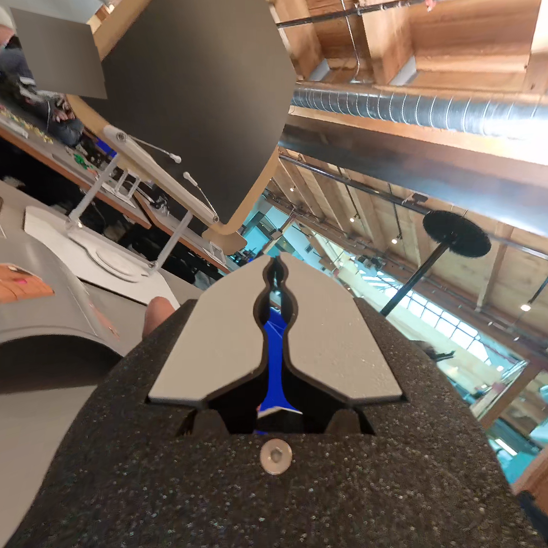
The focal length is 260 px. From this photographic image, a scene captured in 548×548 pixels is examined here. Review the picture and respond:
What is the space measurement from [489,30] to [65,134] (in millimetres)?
3157

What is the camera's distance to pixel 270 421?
163 millimetres

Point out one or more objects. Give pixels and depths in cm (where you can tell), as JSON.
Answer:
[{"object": "blue bin", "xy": [275, 363]}, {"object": "white stand", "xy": [99, 257], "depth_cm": 38.5}, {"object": "open instruction booklet", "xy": [14, 302], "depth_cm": 15.6}]

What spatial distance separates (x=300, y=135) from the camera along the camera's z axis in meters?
3.69

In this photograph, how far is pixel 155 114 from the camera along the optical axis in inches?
15.42

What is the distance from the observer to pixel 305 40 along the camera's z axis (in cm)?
312.6

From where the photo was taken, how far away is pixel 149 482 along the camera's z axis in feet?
0.15

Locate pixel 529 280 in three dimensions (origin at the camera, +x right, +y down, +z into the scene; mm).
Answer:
(3842, 105, 3908)

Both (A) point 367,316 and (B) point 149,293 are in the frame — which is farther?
(B) point 149,293

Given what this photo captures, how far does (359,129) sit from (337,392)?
3.55 metres

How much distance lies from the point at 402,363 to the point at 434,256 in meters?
1.81

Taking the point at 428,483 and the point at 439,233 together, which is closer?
the point at 428,483

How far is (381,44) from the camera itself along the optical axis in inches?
91.72

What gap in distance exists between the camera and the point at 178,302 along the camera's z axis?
493 millimetres

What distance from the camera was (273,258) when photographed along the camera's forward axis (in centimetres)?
12.0

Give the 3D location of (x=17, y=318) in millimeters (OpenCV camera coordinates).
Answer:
(-142, 25, 149)

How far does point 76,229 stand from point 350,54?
3.80 meters
